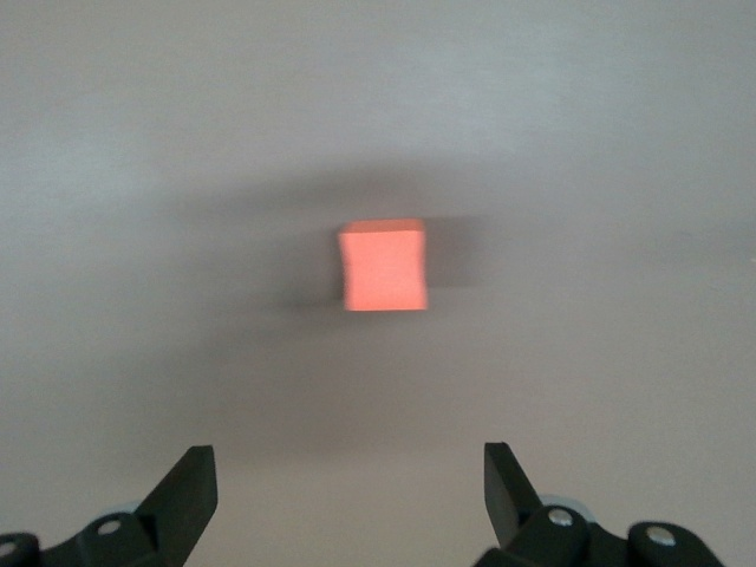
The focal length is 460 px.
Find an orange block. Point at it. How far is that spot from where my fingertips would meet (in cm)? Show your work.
Where the fingertips would meet: pixel (350, 451), depth ~ 16.4 cm
Orange block: pixel (382, 251), depth ~ 35.1 cm
Forward = object depth - fingertip depth = 35.1 - 16.4 = 18.7 cm
Right of the fingertips ~ 1.2 cm
Down from the fingertips ~ -8.6 cm
Total distance = sqrt(forward**2 + right**2 + down**2) = sqrt(18.7**2 + 1.2**2 + (-8.6)**2) = 20.6 cm
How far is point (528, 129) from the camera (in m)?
0.372
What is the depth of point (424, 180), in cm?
39.0
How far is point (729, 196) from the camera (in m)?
0.376
